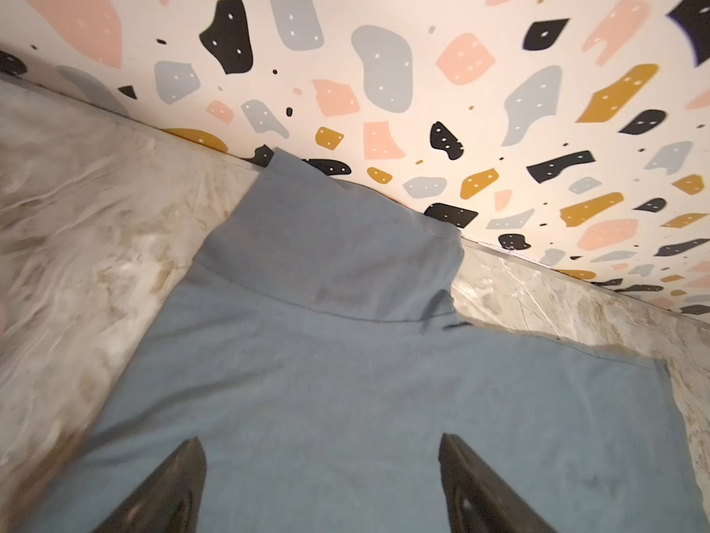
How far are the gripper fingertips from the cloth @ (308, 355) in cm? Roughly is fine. 14 centimetres
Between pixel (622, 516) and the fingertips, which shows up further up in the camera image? the fingertips
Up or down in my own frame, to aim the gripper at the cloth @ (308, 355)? down
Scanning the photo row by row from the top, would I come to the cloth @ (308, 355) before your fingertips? yes
